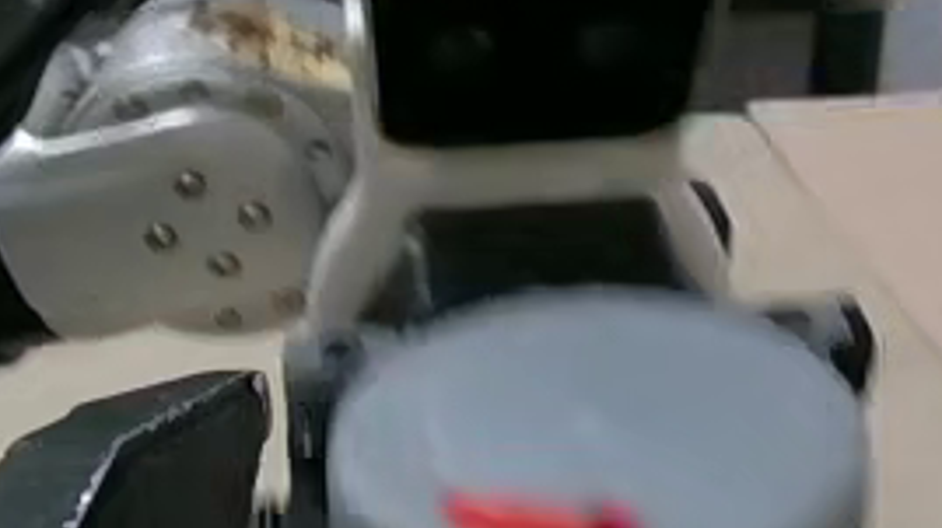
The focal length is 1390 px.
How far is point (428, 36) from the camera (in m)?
0.157
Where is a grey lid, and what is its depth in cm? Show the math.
Pixel: (660, 410)
Opposite edges: (330, 470), (866, 470)
Apparent size = 866 - 330 = 536 px
Physical size ≈ 4.0 cm
Distance = focal length * physical size / apparent size = 1390 * 4.0 / 536 = 10.4 cm
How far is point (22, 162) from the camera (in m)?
0.231
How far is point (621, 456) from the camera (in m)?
0.104
